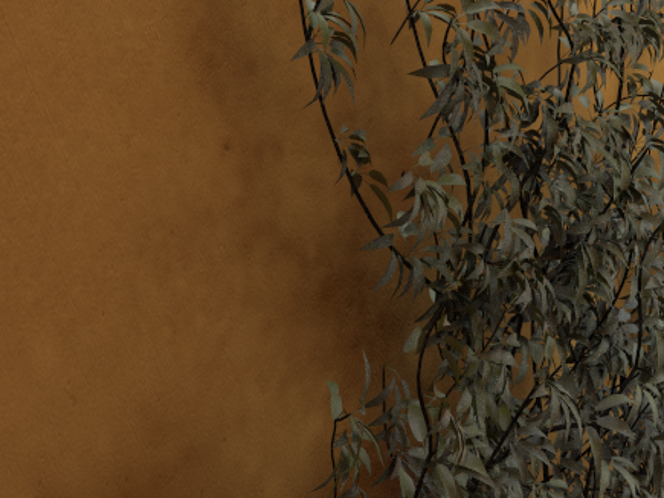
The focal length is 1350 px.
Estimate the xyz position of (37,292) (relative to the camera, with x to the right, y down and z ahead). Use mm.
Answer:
(-402, 59, 1927)

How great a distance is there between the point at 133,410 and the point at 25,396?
0.21 m

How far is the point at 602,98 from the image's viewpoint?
325cm

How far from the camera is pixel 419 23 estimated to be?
2.70 m

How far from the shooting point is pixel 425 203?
2123 millimetres

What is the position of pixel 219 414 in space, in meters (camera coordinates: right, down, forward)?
(-0.18, 0.27, 2.25)

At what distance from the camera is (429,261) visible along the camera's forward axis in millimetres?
2420

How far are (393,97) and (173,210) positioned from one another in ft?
2.14

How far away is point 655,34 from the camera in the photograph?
9.44 ft

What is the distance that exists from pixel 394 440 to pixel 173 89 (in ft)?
2.13

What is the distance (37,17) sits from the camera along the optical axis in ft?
6.24

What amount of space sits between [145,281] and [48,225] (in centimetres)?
21

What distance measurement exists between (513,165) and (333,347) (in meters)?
0.52

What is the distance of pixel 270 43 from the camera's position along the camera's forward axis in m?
2.32

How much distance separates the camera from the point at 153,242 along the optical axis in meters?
2.11

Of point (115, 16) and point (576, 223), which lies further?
point (576, 223)

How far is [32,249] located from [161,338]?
0.97 feet

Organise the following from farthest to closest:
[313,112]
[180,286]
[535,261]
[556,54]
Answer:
1. [556,54]
2. [535,261]
3. [313,112]
4. [180,286]

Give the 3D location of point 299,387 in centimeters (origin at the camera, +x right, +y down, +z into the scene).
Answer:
(-5, 24, 243)

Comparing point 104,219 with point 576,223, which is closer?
point 104,219

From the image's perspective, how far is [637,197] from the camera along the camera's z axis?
270 cm

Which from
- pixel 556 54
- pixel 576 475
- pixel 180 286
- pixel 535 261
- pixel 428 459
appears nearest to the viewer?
pixel 428 459
